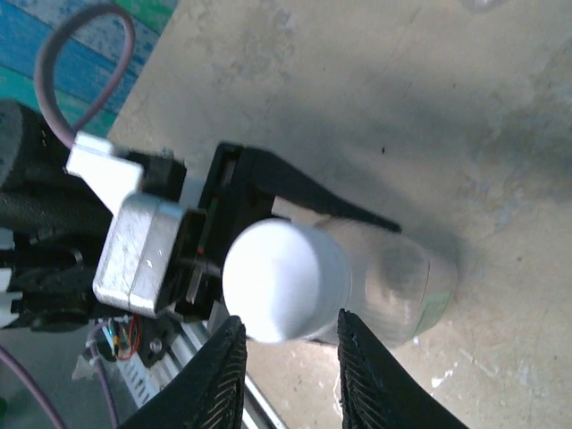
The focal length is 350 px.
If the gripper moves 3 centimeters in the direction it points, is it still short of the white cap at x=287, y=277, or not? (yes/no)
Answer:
no
